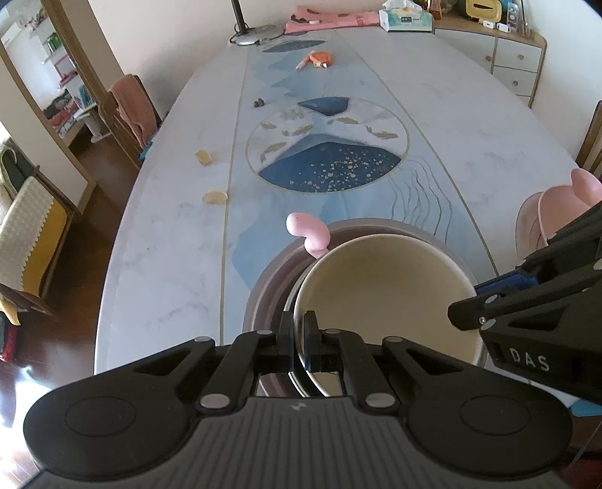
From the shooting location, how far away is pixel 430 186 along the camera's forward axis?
32.4cm

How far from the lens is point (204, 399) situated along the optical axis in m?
0.06

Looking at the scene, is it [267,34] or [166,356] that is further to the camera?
[267,34]

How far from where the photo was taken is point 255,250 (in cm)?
31.9

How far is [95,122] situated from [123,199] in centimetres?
163.7

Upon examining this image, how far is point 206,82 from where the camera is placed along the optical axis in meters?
0.65

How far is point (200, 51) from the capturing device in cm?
98.1

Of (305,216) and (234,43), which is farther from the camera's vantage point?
(234,43)

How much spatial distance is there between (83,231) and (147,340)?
195.4 centimetres

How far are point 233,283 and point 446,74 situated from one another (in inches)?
24.66

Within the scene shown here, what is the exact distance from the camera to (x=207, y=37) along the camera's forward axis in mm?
926

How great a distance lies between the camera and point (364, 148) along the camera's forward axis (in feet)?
1.24

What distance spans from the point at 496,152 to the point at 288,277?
37.1cm

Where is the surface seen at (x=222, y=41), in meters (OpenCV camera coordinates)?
(-0.328, -0.909, 0.956)

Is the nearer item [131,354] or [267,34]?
[131,354]

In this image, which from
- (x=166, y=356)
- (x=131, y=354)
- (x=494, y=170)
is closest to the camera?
(x=166, y=356)

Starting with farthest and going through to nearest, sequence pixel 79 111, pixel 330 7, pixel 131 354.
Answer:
1. pixel 79 111
2. pixel 330 7
3. pixel 131 354

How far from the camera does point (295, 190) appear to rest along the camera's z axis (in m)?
0.36

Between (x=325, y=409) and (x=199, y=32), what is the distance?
4.466 ft

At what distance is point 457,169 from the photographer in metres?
0.33

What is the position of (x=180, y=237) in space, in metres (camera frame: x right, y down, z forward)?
(-0.156, -0.015, 0.352)

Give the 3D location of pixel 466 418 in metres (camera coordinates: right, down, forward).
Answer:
(0.038, 0.038, 0.046)

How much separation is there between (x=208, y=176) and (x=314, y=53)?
1.506 feet
